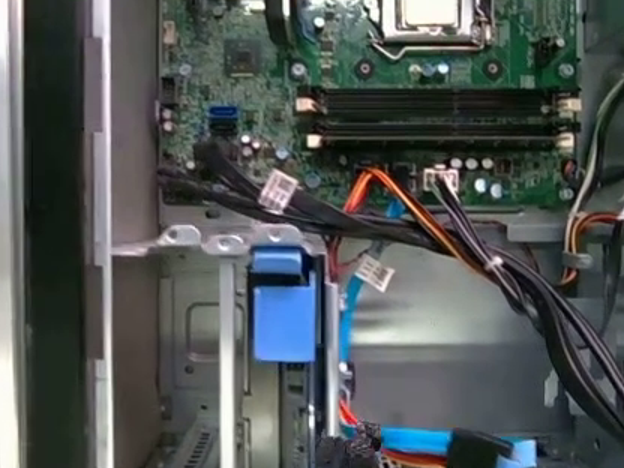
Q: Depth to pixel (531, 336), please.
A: 36.7 cm
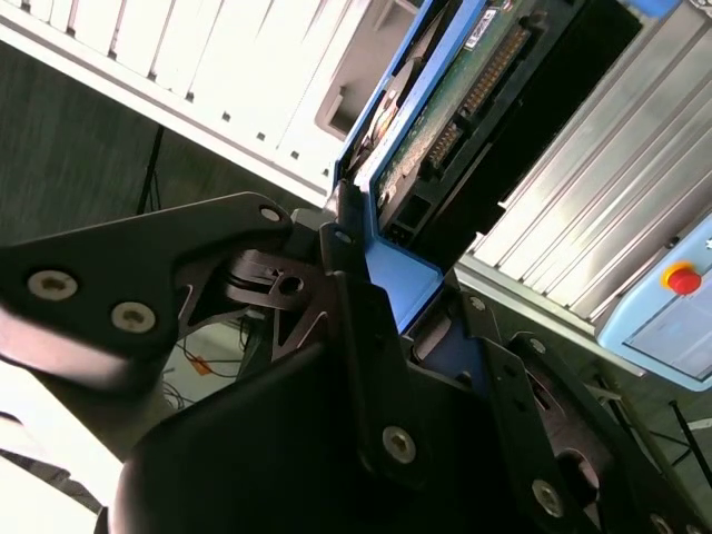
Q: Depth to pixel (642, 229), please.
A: 51.1 cm
